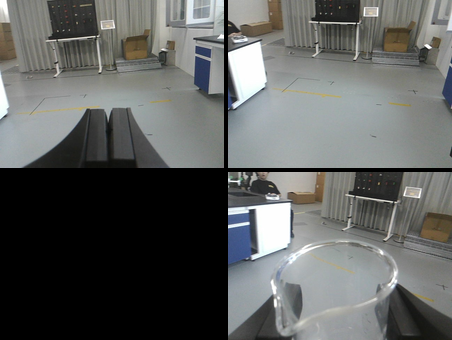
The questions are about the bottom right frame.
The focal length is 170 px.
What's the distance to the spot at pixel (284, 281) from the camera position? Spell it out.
Eleven centimetres

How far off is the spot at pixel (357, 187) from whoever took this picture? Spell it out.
Three hundred seventy-eight centimetres

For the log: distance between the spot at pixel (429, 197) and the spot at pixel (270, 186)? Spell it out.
Three hundred thirty-four centimetres

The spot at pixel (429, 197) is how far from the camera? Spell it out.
Three hundred eighty-two centimetres

